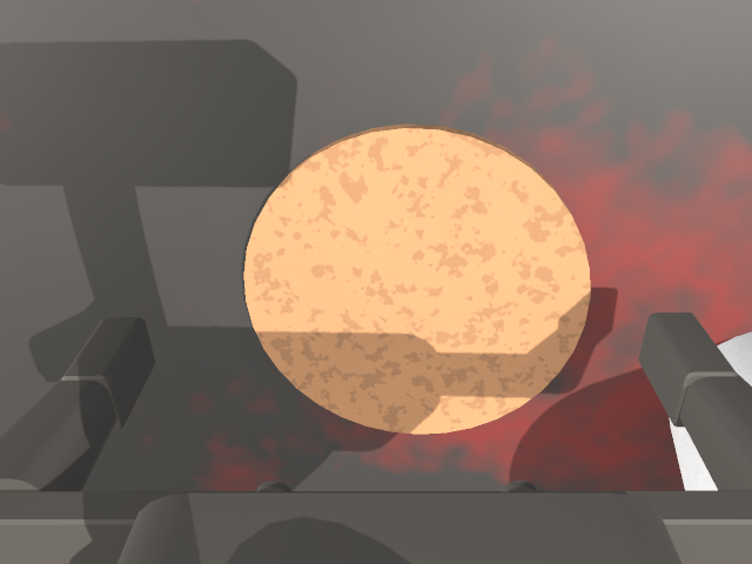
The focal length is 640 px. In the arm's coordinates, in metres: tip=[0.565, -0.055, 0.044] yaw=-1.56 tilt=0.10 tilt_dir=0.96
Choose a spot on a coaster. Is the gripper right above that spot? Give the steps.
Coaster: pixel (417, 279)
Going straight down, the gripper lands at: (402, 286)
Error right in the picture ≈ 0.004 m
Error up in the picture ≈ 0.002 m
Picture right, in the arm's axes = (cos(yaw), sin(yaw)) = (cos(-1.56), sin(-1.56)) = (0.011, -1.000)
Picture up, in the arm's axes = (-sin(yaw), cos(yaw)) = (1.000, 0.011)
Move = error right * picture right + error up * picture up = 0.004 * (0.011, -1.000) + 0.002 * (1.000, 0.011) = (0.002, -0.004) m
Target = tip + move = (0.565, -0.055) + (0.002, -0.004) = (0.567, -0.059) m
Length of the move = sqrt(0.002^2 + (-0.004)^2) = 0.004 m
Lined up (within 0.02 m)? 0.004 < 0.02, so yes
